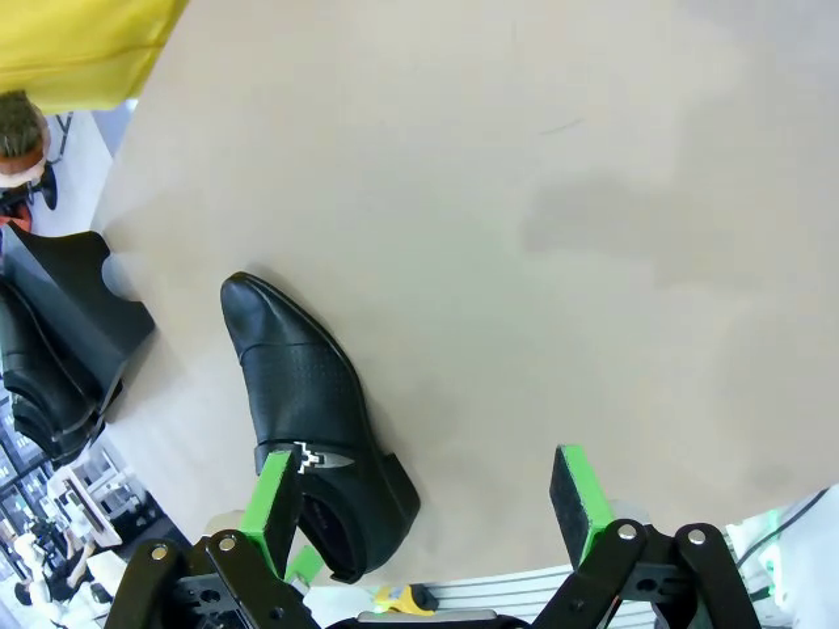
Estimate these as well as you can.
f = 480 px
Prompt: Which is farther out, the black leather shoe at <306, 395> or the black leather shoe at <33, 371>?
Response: the black leather shoe at <33, 371>

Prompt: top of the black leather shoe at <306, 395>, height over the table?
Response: around 9.1 centimeters

